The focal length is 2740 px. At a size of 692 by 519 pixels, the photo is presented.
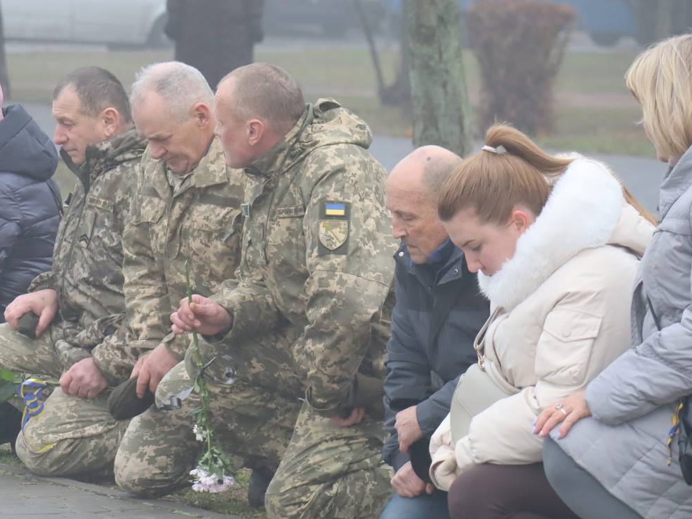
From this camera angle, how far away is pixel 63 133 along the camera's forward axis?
11837 mm

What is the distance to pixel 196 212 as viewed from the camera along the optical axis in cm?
1060

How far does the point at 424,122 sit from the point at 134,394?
656 centimetres

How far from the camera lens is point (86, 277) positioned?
11.7m

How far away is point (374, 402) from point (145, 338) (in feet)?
4.69

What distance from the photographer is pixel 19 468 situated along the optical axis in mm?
11582

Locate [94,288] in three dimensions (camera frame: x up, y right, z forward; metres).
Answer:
(-0.12, -1.08, 11.77)

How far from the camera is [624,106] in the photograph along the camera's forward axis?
3992 cm

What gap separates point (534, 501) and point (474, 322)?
1138 mm

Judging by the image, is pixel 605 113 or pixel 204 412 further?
pixel 605 113

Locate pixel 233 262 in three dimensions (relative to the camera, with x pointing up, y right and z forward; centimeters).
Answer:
(-1, -44, 1064)

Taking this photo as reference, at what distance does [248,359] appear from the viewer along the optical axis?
33.8ft

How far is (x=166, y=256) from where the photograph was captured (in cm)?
1076

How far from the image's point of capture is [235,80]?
32.7 ft

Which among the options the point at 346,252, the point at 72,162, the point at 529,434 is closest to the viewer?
the point at 529,434

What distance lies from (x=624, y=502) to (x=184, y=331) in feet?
10.0

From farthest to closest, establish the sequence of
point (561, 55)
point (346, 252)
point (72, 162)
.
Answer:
point (561, 55) → point (72, 162) → point (346, 252)

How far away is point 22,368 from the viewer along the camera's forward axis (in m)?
12.1

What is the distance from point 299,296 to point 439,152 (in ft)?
4.25

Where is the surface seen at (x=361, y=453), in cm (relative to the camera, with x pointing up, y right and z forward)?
(-70, 6, 990)

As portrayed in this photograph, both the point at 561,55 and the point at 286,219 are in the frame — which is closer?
the point at 286,219

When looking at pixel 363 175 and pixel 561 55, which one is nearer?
pixel 363 175

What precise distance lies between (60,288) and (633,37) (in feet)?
138
